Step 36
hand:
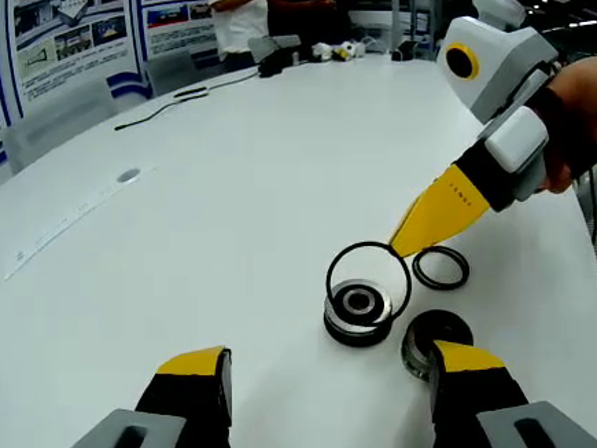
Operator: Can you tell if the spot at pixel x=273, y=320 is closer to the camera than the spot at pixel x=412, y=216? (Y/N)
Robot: N
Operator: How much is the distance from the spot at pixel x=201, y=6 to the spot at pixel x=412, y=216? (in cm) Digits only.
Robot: 267.4
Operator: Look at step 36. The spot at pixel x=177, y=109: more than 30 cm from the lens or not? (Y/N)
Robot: Y
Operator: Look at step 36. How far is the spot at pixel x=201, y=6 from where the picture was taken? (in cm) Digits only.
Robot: 185.7
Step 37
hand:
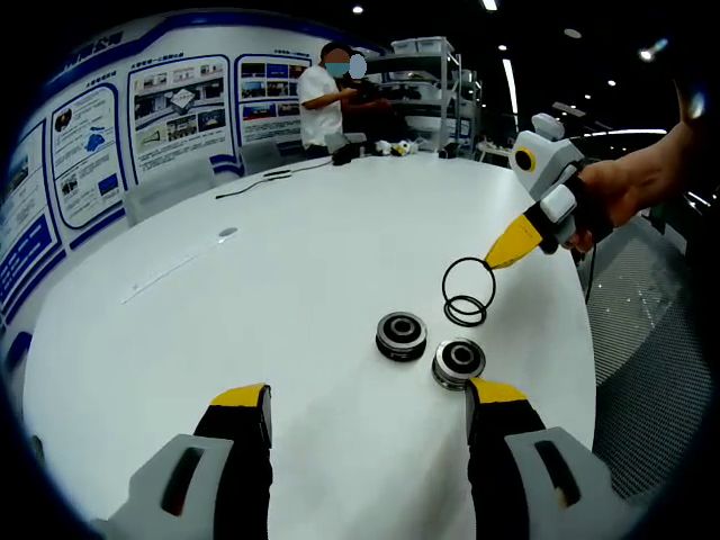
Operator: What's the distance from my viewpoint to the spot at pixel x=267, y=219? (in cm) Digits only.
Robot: 45.1
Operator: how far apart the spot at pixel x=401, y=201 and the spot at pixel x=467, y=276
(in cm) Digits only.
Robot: 29.2
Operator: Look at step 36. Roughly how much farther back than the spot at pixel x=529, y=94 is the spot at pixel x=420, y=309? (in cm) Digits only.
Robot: 7.6
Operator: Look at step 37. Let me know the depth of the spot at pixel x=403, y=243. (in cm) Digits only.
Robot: 35.4
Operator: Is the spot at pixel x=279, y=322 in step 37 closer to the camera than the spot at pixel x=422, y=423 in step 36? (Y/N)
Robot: N
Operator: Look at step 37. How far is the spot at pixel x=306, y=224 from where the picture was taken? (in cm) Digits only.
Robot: 42.1
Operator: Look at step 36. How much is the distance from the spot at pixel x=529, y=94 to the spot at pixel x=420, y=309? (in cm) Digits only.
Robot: 15.4
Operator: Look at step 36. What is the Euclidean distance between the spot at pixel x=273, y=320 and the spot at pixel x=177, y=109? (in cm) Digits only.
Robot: 69.9
